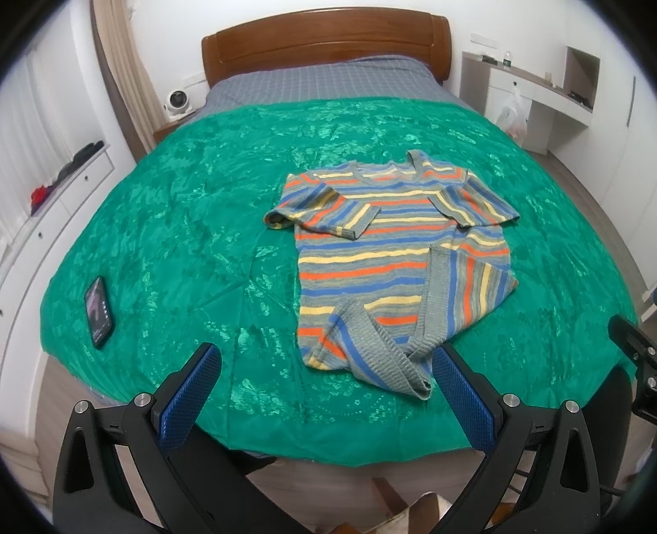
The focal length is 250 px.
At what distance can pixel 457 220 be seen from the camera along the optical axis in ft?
1.231

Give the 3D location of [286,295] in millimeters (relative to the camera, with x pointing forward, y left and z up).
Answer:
(318, 50, -30)

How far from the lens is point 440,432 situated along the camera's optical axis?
202 millimetres

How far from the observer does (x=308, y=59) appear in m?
1.227

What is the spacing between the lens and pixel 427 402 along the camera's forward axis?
22.3 centimetres

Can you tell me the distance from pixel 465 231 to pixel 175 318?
0.466 m

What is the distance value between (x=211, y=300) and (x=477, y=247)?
40.2cm

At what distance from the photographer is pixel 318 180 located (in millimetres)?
475

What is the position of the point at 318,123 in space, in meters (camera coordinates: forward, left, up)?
(0.699, 0.025, 0.470)

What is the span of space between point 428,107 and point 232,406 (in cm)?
109.3

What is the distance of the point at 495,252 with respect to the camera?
33.1cm

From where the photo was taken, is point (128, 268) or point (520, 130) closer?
point (128, 268)

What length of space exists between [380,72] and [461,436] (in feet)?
5.411

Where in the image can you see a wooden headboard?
(324,44)

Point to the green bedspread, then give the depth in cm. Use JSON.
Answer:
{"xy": [184, 214], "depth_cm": 46.0}

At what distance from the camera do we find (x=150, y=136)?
1547 mm

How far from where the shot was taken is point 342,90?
102.1cm

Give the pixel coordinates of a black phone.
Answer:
(98, 311)

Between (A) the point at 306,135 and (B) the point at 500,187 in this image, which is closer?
(B) the point at 500,187

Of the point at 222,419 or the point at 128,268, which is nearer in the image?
the point at 222,419

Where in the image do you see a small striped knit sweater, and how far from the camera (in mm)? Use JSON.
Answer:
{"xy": [381, 255], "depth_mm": 342}
